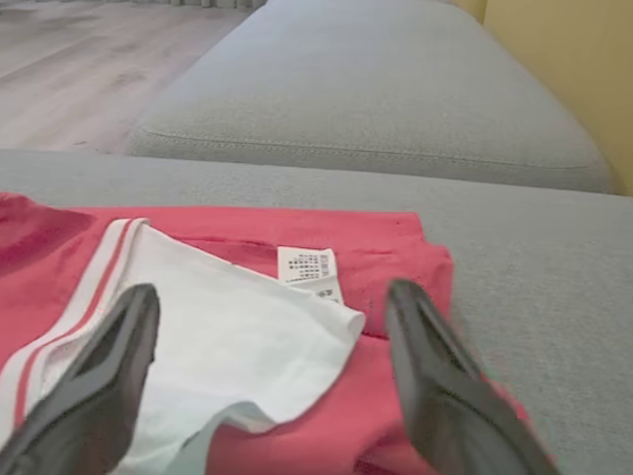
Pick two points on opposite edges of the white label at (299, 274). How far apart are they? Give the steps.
Physical span ≈ 2.5 cm
Edges: (278, 273), (337, 277)
Span in pixels = √((337 - 278)² + (277 - 273)²) = 59 px
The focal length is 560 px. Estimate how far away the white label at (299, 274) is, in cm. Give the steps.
Distance from the camera = focal length · physical span / span in pixels = 560 · 2.5 / 59 = 23.7 cm
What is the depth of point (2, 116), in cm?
165.3
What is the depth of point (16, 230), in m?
0.258
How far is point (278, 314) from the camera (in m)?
0.216
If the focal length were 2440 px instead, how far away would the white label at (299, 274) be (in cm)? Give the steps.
Distance from the camera = focal length · physical span / span in pixels = 2440 · 2.5 / 59 = 103.4 cm
